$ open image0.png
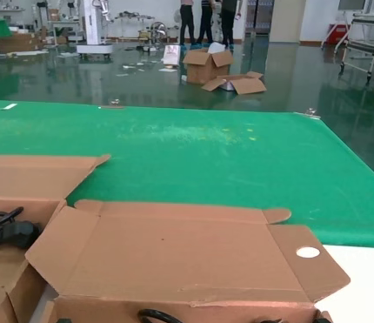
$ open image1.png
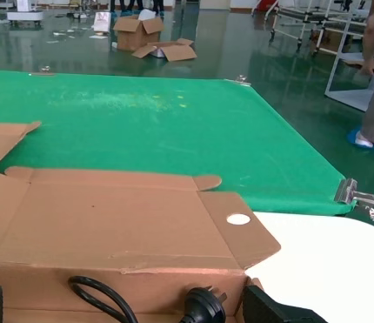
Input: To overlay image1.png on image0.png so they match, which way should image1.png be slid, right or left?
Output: right
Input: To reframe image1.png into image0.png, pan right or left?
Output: left
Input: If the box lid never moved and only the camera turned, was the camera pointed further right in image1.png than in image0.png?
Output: yes
